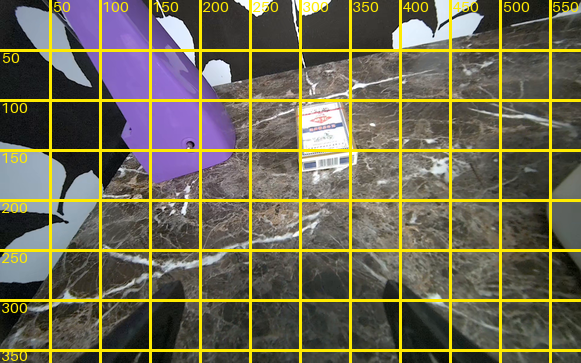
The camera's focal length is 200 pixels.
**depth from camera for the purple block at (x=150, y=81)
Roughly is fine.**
I'd say 18 centimetres.

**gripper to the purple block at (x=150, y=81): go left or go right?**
Left, that's it.

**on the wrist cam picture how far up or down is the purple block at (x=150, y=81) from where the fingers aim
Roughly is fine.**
Around 8 centimetres up, I think.

